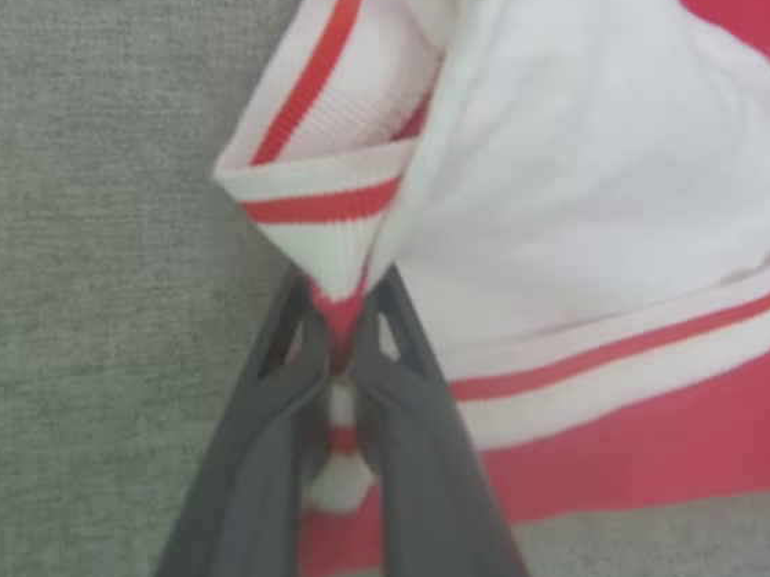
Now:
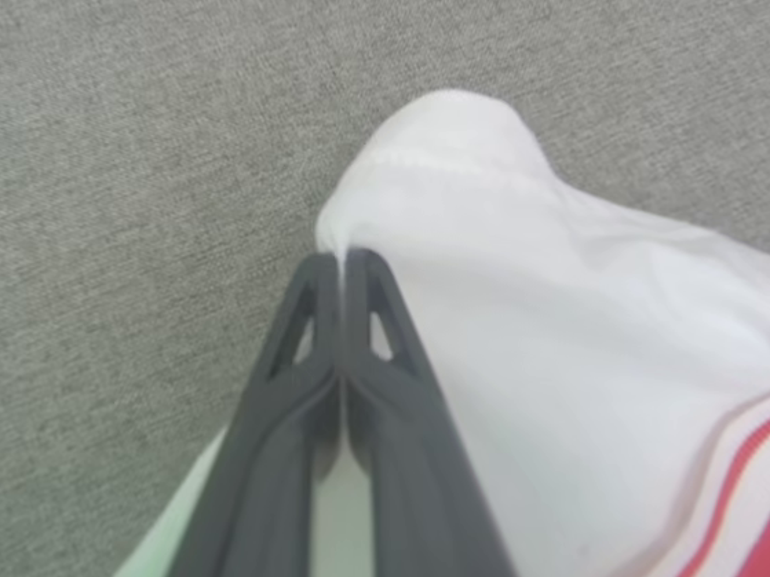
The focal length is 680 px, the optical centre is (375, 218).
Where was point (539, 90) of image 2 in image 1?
out of view
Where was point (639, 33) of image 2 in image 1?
out of view
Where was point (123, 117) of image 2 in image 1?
out of view
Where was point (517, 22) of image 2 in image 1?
out of view
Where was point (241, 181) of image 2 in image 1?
out of view
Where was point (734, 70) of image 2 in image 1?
out of view
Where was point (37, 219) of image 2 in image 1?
out of view
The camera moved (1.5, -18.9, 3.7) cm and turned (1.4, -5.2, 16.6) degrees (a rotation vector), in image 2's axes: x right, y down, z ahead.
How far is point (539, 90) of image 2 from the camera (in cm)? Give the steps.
Match in image 1: out of view, so can't triangulate
Depth by eye: about 17.8 cm
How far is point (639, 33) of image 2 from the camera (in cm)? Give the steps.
Match in image 1: out of view, so can't triangulate
Depth by eye: about 18.6 cm
